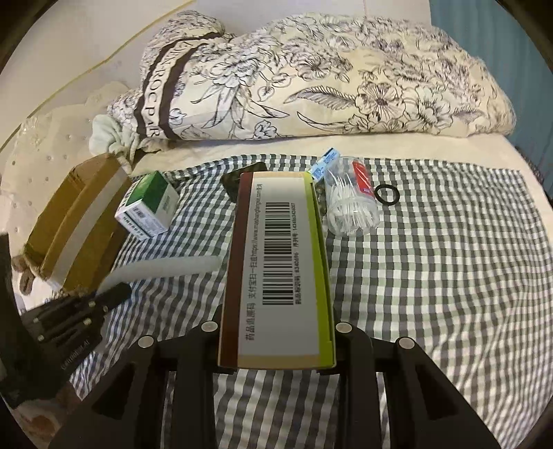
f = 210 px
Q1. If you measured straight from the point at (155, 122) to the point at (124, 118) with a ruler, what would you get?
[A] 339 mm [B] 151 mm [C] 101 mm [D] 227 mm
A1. B

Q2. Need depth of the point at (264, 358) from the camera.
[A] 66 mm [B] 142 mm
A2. A

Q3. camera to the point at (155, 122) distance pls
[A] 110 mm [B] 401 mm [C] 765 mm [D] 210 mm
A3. B

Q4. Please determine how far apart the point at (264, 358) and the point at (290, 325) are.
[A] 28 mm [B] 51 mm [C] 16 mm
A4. C

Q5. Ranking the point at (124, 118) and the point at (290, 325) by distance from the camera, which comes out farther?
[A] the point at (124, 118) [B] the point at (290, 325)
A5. A

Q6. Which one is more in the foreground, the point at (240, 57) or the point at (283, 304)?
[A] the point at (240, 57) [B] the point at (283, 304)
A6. B

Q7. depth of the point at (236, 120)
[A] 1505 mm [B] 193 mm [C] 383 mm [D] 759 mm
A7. C

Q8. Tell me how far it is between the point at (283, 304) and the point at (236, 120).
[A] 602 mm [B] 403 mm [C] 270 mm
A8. B

